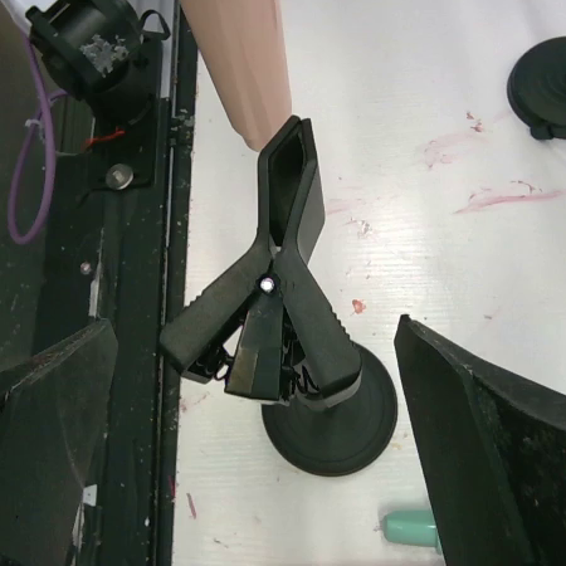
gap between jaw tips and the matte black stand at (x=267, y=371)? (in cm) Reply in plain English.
Straight-line range from the fingertips to the matte black stand at (x=267, y=371): 2.9cm.

